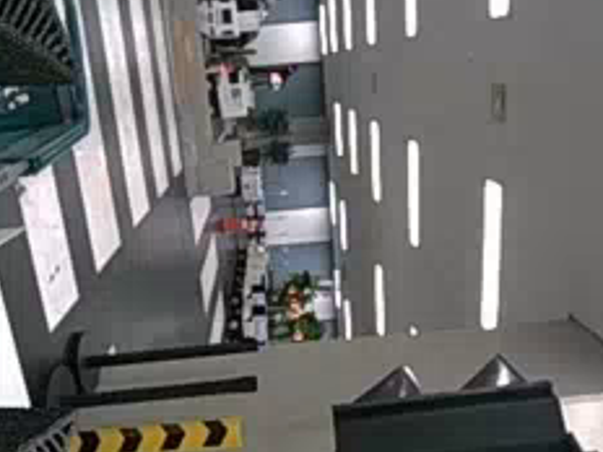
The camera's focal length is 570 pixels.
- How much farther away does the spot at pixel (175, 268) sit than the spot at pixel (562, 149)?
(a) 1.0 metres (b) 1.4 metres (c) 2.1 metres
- (c)
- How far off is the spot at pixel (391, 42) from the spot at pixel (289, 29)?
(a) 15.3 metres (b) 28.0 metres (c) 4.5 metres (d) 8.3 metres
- (c)
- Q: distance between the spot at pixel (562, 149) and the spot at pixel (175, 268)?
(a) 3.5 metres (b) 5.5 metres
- (a)
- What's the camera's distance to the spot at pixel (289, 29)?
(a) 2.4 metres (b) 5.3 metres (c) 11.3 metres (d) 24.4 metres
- (c)
